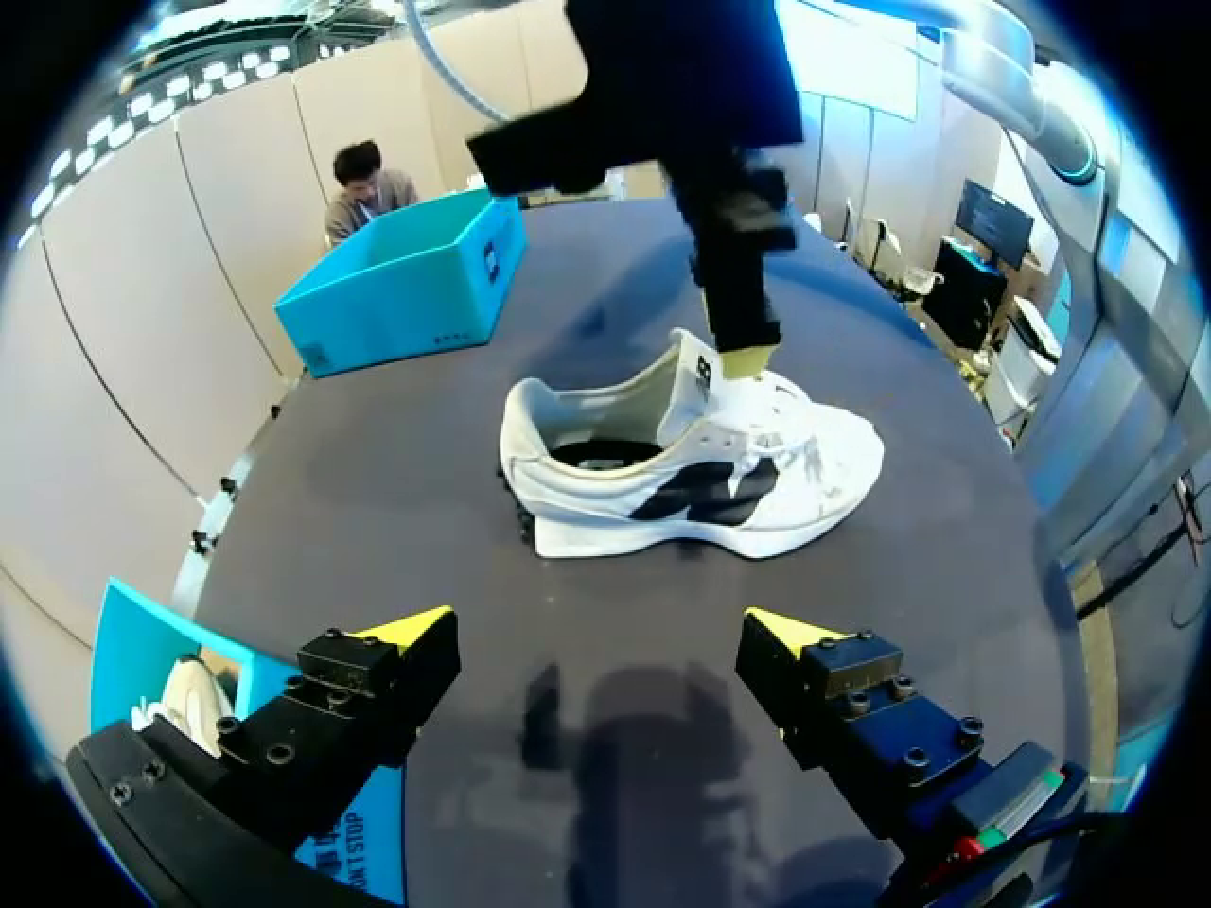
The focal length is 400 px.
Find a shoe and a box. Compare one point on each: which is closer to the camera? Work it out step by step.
Shoe: at (678, 453), depth ≈ 21.8 cm
Box: at (413, 284), depth ≈ 39.4 cm
Compare the depths: 21.8 < 39.4
Closer to the camera: shoe
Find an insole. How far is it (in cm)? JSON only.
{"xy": [598, 453], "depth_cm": 28.8}
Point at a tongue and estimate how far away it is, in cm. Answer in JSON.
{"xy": [701, 369], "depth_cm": 23.2}
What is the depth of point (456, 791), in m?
0.180
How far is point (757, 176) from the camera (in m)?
0.097
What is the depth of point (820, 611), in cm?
23.8
